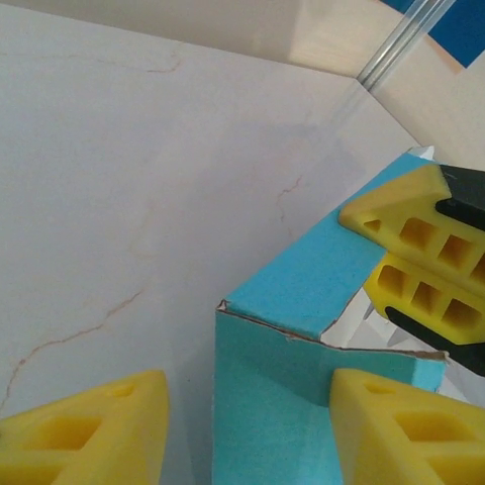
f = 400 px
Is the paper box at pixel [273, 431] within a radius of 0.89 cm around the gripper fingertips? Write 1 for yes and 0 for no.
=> 0
